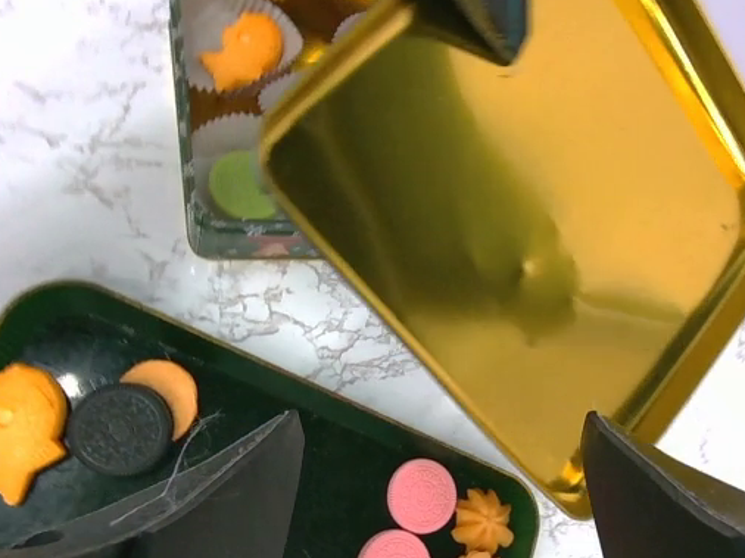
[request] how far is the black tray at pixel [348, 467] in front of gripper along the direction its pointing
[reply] 0.088 m
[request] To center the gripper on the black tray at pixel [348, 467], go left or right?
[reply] Left
